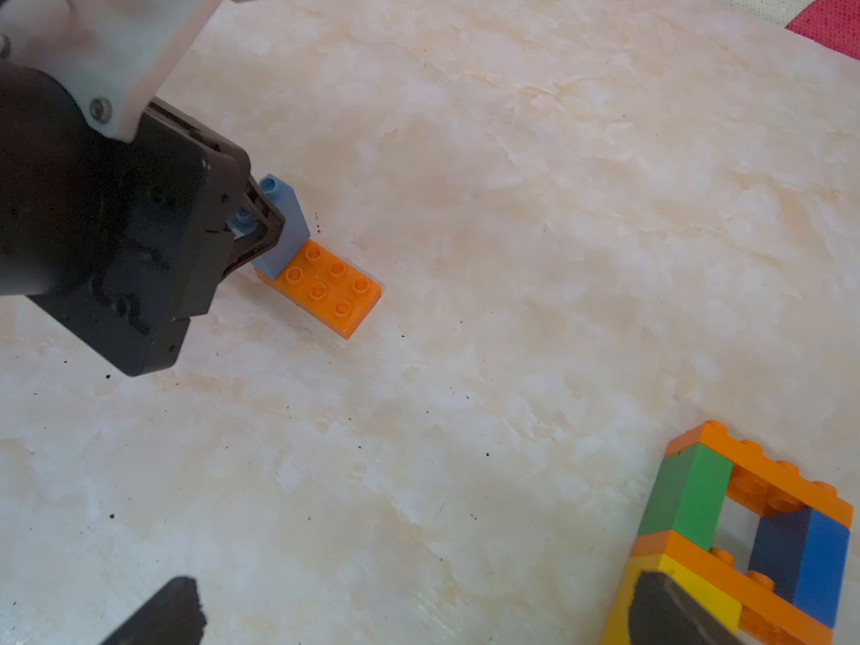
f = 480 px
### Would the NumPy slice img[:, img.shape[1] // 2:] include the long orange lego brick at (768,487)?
yes

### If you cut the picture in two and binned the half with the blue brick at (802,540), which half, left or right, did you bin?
right

